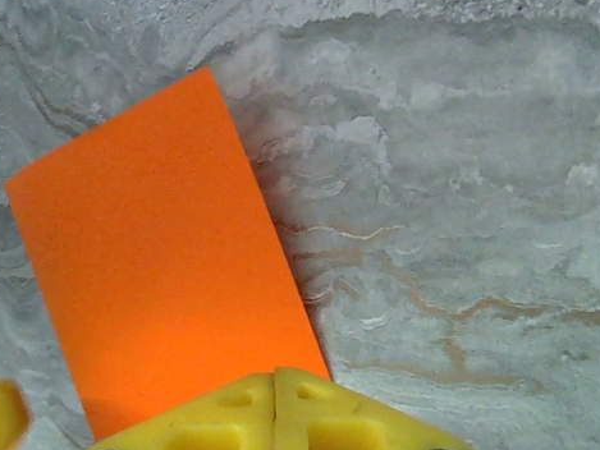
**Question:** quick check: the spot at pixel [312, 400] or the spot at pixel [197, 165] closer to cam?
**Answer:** spot at pixel [312, 400]

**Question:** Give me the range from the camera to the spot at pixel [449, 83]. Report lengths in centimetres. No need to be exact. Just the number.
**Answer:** 11

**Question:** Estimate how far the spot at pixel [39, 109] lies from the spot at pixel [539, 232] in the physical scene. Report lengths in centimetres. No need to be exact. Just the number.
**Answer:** 22

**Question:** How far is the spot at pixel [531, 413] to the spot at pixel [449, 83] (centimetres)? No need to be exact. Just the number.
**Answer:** 7

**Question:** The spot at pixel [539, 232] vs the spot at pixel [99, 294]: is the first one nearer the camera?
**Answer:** yes

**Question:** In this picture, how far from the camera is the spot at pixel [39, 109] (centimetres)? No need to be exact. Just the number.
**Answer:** 22

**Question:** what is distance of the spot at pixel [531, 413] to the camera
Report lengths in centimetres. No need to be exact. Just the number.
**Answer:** 11

